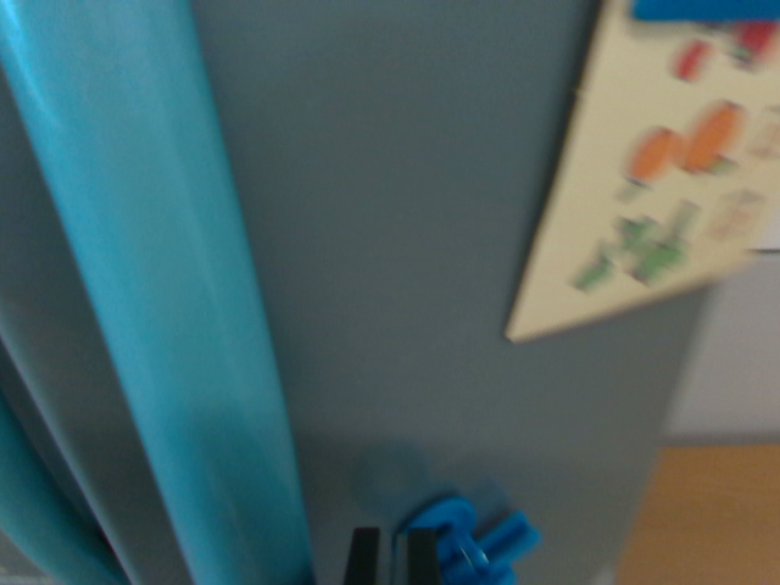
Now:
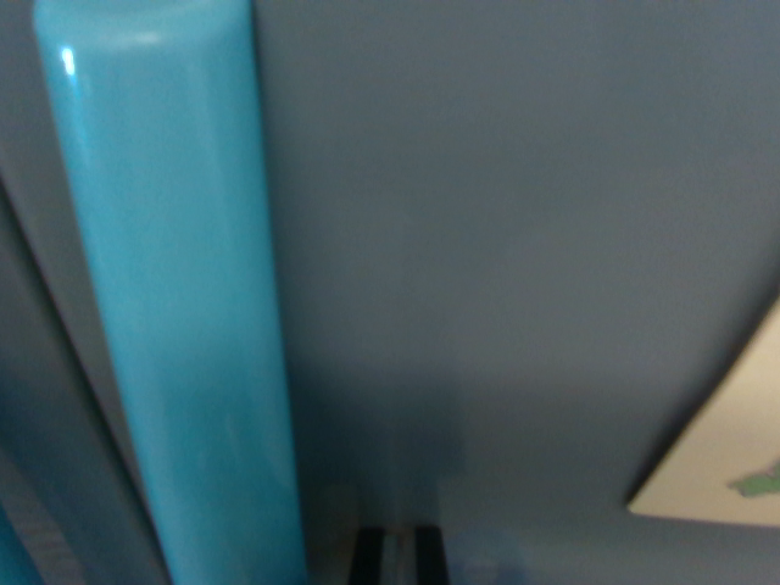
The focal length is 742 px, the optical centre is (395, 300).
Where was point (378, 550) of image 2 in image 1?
on the gripper
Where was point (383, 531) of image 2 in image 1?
on the gripper
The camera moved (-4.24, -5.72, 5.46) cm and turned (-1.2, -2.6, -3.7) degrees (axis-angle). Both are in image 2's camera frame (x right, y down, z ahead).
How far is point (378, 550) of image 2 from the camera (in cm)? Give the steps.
In image 1: it moves with the camera, so can't triangulate
Depth by eye ~ 13.6 cm
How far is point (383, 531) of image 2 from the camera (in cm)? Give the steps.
In image 1: it moves with the camera, so can't triangulate
Depth by eye ~ 15.3 cm
